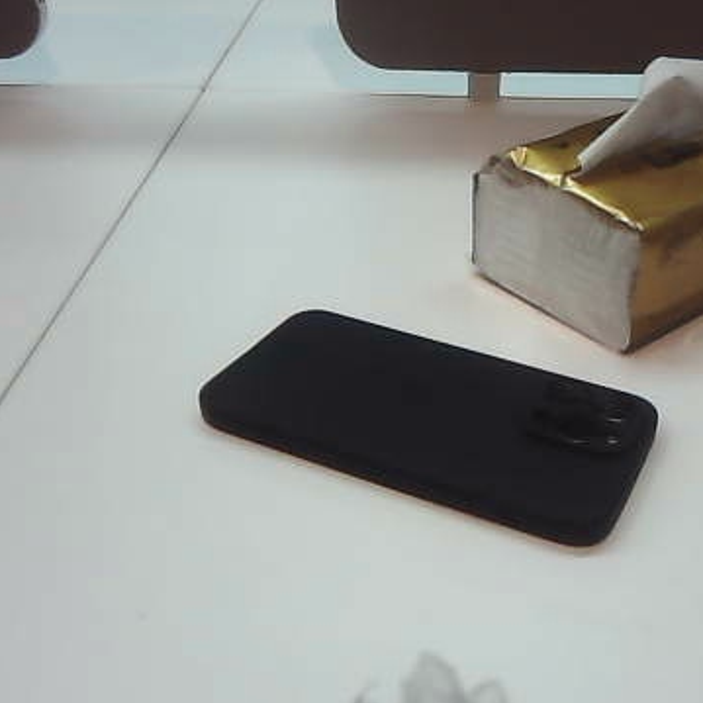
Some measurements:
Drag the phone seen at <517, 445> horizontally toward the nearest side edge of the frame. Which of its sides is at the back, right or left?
left
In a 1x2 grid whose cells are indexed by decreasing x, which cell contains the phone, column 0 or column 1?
column 0
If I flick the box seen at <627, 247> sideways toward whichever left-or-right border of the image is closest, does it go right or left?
right
